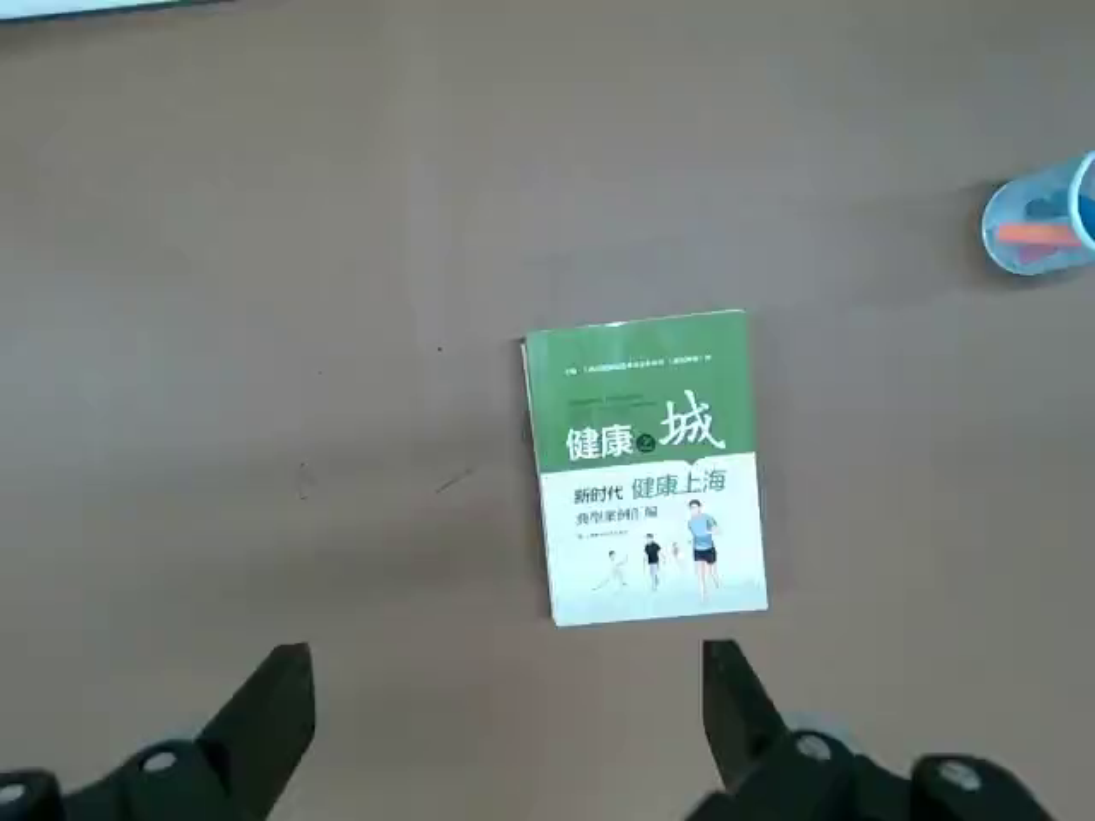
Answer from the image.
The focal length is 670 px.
<question>Is the book's width under 10 inches?</question>
<answer>yep</answer>
<question>What's the depth of the book in this frame? Measure in inches.</question>
<answer>20.6</answer>
